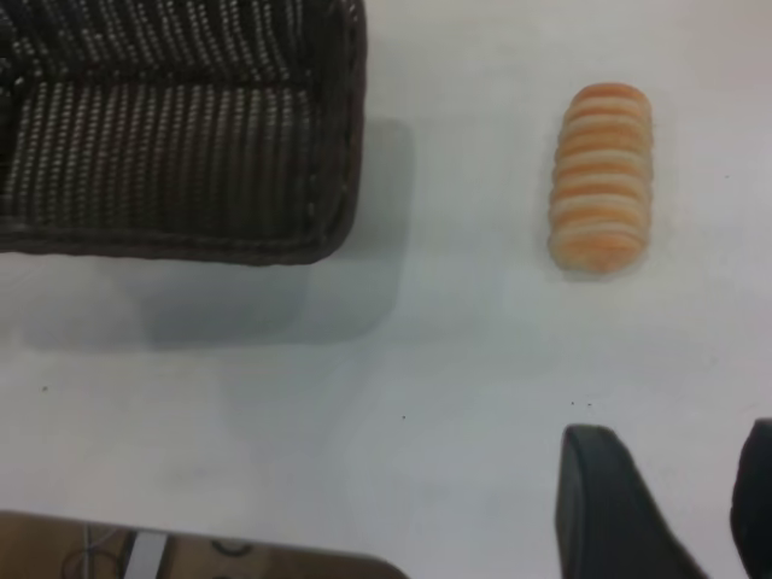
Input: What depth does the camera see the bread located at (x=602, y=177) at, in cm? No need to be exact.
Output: 48 cm
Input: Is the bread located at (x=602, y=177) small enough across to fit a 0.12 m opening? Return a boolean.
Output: True
